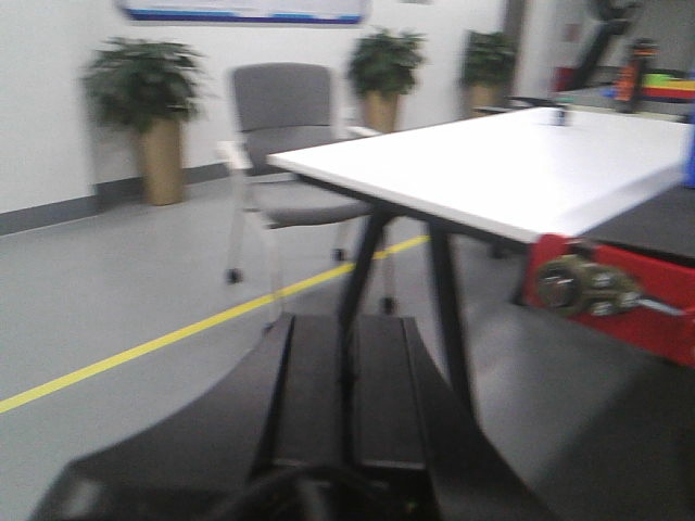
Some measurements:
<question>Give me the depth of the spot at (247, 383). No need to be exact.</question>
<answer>9cm</answer>
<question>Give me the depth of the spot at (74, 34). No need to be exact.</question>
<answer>290cm</answer>
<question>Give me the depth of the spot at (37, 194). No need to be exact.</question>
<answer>276cm</answer>
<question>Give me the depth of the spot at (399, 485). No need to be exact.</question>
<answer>8cm</answer>
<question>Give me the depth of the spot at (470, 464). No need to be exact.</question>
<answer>8cm</answer>
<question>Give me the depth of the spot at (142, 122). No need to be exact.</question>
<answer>293cm</answer>
